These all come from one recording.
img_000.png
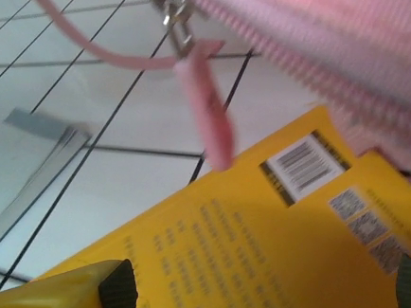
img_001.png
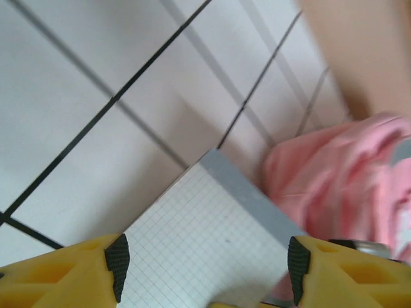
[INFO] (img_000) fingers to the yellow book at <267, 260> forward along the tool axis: 61 millimeters.
